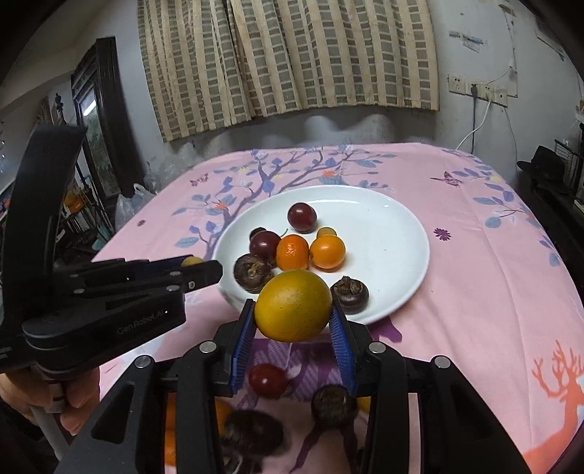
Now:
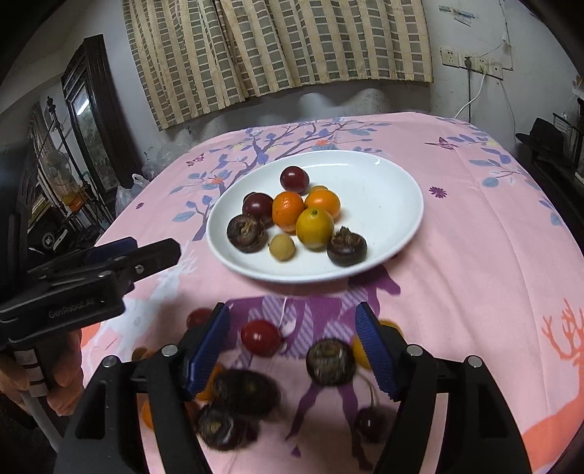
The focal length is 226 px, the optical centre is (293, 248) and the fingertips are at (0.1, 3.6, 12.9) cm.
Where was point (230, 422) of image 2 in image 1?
[239, 459]
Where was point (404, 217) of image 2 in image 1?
[409, 264]
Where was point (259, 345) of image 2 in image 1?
[265, 387]
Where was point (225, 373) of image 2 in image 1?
[235, 414]
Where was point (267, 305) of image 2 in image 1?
[273, 348]
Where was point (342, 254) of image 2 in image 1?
[346, 303]
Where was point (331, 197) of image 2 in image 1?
[338, 243]
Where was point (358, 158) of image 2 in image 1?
[366, 196]
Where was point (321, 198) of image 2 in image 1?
[327, 244]
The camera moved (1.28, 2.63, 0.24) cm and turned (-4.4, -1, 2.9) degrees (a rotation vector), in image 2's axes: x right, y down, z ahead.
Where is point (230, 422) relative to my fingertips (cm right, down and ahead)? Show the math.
In image 1: (239, 459)
Lens distortion: noticeable, but triangulation still works here
With the camera's turn undone = (239, 459) rotated by (4.4, 1, -2.9) degrees = (256, 430)
Shift in x = 256 - 230 = 26 px
Pixels from centre = 256 - 293 = -37 px
Depth = (focal length * move right - pixels from centre * move ahead) / shift = (226 * 1.28 - (-37) * 0.24) / 26 = (289.28 - (-8.88)) / 26 = 298.16 / 26 = 11.5 cm
Right of the camera ~ -4.3 cm
Down from the camera ~ 11.9 cm
From the fingertips = (right, down, depth) - fingertips = (-4.3, 11.9, 11.5) - (0.1, 3.6, 12.9) = (-4.4, 8.3, -1.4) cm
Between the fingers? no
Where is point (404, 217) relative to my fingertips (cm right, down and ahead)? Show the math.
In image 1: (409, 264)
Lens distortion: too large to triangulate
Depth by eye ~ 21.7 cm
Right of the camera ~ 11.7 cm
Down from the camera ~ -3.3 cm
From the fingertips = (right, down, depth) - fingertips = (11.7, -3.3, 21.7) - (0.1, 3.6, 12.9) = (11.6, -6.9, 8.8) cm
Between the fingers? no
